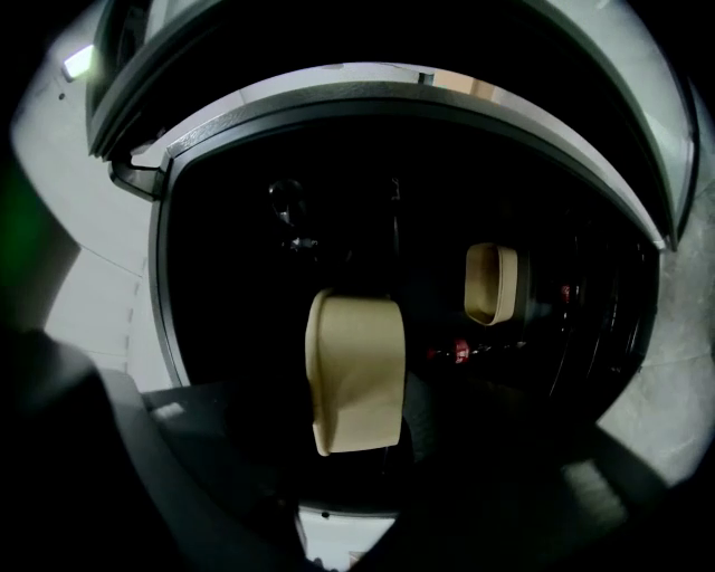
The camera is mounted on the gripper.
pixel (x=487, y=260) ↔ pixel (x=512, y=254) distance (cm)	7.3
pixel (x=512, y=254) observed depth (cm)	25.6
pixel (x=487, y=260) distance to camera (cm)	32.9
